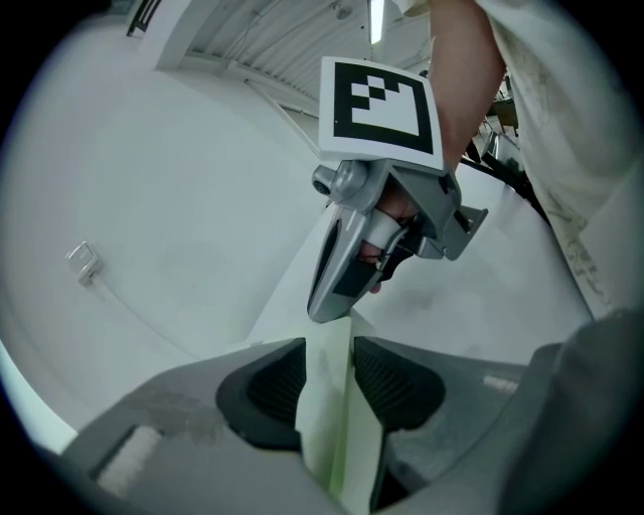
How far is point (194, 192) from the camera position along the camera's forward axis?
0.42 m

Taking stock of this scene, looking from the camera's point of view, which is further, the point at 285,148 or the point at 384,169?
the point at 285,148

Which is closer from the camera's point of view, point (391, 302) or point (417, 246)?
point (417, 246)

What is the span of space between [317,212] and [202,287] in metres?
0.81

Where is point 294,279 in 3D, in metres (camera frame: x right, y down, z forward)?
(-0.097, 0.052, 0.444)

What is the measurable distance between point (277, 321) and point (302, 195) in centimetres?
82.9

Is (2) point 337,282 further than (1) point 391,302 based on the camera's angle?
No

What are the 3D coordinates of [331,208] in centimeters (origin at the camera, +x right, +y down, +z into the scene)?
(2.4, -26.6, 73.0)

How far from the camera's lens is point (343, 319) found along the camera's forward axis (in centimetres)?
13.5

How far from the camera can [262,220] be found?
623 mm

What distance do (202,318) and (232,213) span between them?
0.39 meters

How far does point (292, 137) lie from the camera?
3.855 ft

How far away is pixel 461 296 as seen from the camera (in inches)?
7.23

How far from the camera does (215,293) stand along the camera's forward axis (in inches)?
15.47

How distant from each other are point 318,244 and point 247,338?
14.99 inches

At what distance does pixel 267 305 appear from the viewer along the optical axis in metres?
0.44

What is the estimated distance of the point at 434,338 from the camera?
176 mm
